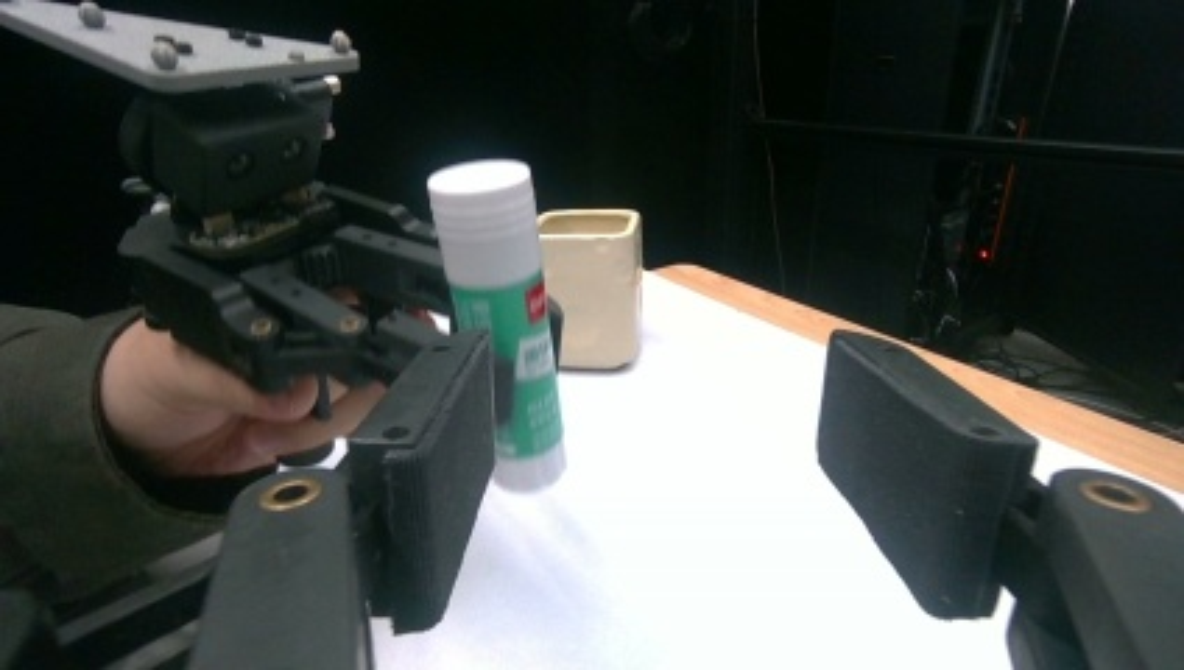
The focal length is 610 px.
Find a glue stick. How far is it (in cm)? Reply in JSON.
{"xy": [478, 191], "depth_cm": 14.2}
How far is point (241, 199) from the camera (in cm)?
18.8
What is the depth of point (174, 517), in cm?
22.9
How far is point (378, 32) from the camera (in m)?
0.956
